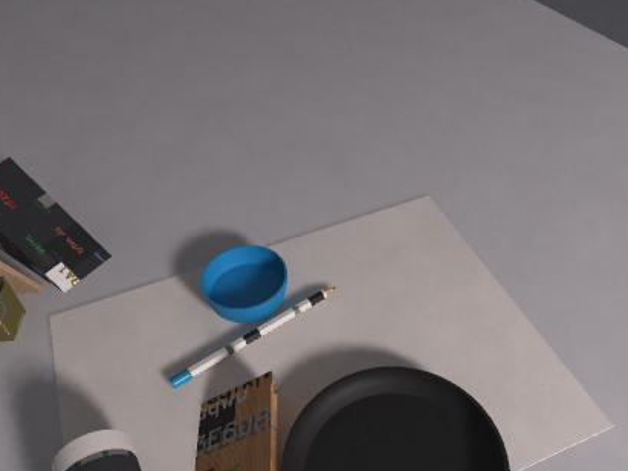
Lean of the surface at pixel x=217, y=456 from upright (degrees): 58
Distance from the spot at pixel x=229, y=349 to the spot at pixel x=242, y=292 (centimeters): 6.0
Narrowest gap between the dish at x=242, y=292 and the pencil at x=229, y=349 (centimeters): 0.7
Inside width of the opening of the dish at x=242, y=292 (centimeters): 6.8
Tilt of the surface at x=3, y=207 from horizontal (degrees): 32
